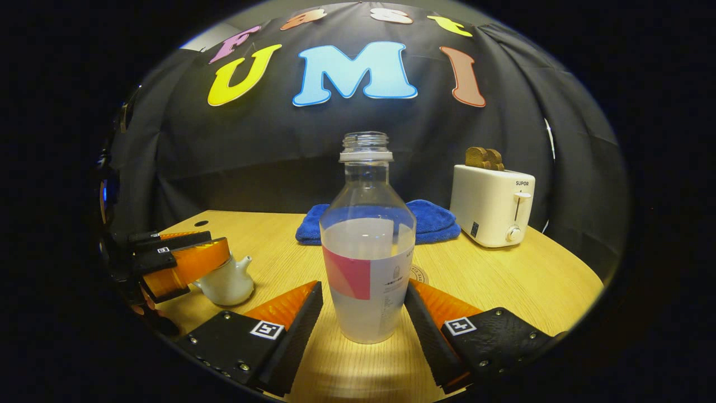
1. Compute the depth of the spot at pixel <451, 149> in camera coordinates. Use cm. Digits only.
45
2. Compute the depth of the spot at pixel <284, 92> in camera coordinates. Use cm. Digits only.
41
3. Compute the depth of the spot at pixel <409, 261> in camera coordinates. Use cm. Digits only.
10
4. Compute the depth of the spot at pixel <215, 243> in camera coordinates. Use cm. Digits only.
14
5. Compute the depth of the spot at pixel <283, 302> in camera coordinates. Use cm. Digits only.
10
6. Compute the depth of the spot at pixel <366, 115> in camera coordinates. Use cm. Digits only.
44
